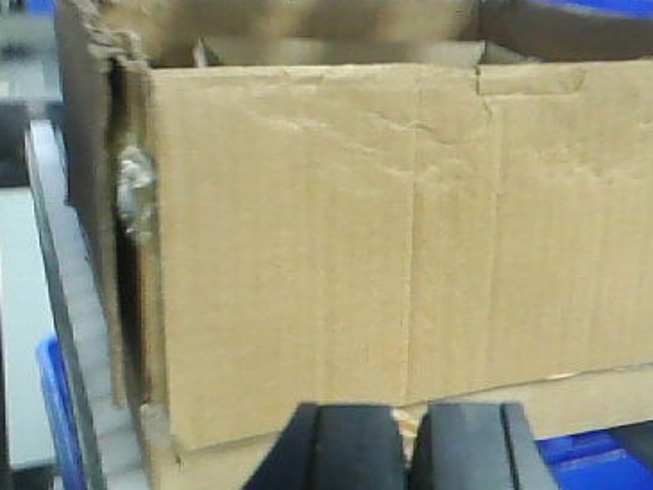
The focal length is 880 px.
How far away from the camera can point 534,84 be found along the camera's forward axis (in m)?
0.37

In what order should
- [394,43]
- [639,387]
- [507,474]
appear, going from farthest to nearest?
[394,43]
[639,387]
[507,474]

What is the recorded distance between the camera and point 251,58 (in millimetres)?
604

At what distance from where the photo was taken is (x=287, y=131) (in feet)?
1.13

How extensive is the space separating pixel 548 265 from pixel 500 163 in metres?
0.06

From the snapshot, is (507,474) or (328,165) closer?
(507,474)

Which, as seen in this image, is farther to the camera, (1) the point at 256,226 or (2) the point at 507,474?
(1) the point at 256,226

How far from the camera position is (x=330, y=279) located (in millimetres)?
369

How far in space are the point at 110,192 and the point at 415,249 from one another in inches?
5.03

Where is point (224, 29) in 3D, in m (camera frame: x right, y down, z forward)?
(-0.071, -0.150, 0.616)

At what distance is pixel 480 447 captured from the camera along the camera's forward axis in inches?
3.79

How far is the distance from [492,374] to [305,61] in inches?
11.69

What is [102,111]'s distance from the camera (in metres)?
0.35

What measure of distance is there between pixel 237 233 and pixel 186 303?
0.111 feet

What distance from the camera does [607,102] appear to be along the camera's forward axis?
386mm

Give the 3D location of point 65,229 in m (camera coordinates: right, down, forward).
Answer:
(-0.203, -0.013, 0.710)

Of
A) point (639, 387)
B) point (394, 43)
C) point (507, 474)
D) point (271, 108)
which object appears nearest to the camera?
point (507, 474)

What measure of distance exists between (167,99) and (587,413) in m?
0.27

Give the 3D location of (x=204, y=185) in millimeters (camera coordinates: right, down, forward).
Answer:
(-46, -23, 340)

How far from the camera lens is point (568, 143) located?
38.6 cm

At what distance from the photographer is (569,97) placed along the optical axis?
38.0 centimetres

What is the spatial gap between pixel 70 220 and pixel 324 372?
0.39 meters
